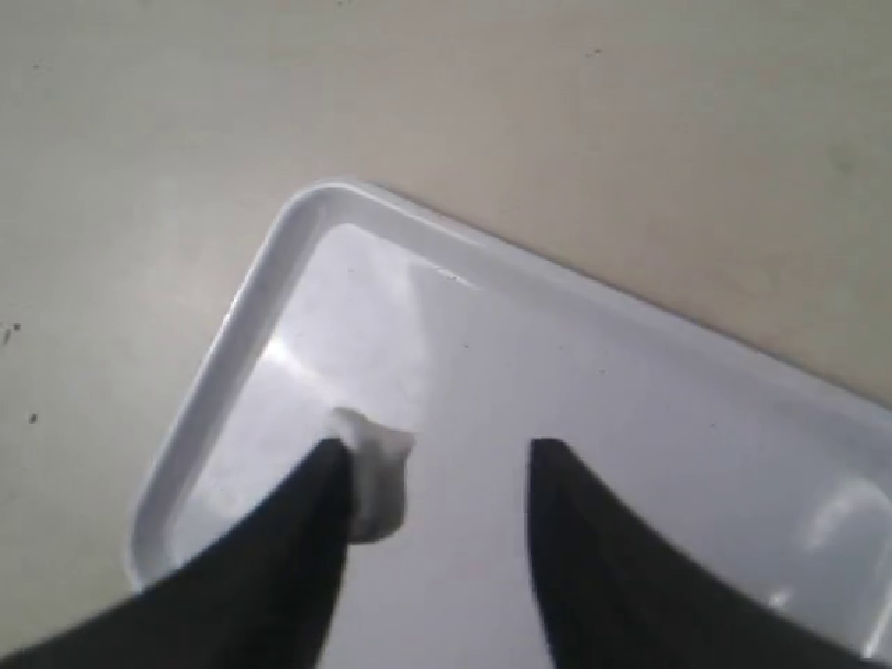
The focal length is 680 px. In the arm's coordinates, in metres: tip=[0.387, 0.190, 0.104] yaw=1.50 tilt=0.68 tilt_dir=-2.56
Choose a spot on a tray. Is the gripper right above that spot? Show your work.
Tray: pixel (627, 420)
Spot straight below the gripper: (593, 460)
Offset right in the image ≈ 0.011 m
Offset up in the image ≈ 0.013 m
Image right, in the arm's axes = (cos(yaw), sin(yaw)) = (cos(1.50), sin(1.50)) = (0.071, 0.997)
Image up, in the arm's axes = (-sin(yaw), cos(yaw)) = (-0.997, 0.071)
Move = offset right × image right + offset up × image up = 0.011 × (0.071, 0.997) + 0.013 × (-0.997, 0.071) = (-0.012, 0.012) m
Target = tip + move = (0.387, 0.190) + (-0.012, 0.012) = (0.375, 0.202) m
Distance to move = √((-0.012)² + 0.012²) = 0.017 m
Lined up (within 0.02 m)? 0.017 < 0.02, so yes
